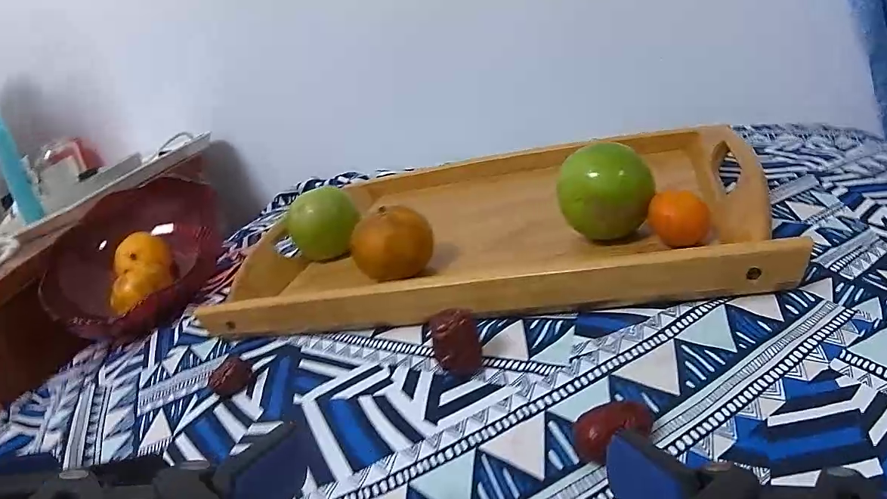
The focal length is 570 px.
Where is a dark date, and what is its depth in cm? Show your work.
Location: (598, 424)
Edge pixels: (575, 449), (645, 406)
Apparent size = √((645 - 575)² + (449 - 406)²) = 82 px
Real size ≈ 3.1 cm
Depth = focal length × real size / apparent size = 570 × 3.1 / 82 = 21.5 cm
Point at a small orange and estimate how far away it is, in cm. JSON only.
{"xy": [677, 216], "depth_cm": 29.1}
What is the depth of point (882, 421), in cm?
17.1
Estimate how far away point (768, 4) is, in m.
0.539
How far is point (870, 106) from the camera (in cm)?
55.7
